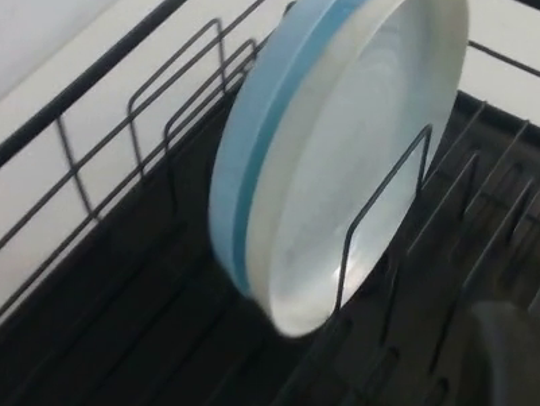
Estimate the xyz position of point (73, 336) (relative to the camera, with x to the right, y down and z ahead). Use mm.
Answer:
(-110, 74, 457)

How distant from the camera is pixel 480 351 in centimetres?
10.1

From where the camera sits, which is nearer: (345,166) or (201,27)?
(345,166)

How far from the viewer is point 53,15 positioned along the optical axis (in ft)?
1.927

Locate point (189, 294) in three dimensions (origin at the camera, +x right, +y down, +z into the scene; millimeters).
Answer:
(-46, 52, 464)

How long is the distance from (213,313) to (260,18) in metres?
0.242

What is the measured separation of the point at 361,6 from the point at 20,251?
0.874 ft

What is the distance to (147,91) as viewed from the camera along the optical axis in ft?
1.848

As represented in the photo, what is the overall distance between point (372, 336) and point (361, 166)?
0.091m

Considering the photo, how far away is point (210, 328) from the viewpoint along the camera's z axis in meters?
0.448

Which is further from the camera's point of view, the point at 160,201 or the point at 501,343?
the point at 160,201

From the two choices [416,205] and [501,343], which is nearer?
[501,343]

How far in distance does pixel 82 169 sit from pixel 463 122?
24.7cm

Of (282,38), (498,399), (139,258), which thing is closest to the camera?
(498,399)

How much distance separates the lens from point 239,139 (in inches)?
13.94

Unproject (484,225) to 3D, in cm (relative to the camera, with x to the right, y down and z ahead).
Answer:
(12.2, 1.3, 46.9)

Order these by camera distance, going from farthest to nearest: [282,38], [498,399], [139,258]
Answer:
[139,258], [282,38], [498,399]

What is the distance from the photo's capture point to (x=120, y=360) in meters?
0.446

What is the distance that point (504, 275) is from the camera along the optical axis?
45.0 centimetres

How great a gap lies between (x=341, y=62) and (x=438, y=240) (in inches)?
6.42

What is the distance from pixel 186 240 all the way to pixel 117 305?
0.055m

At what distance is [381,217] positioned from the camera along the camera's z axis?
1.477 feet

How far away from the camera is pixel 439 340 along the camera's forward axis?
427mm
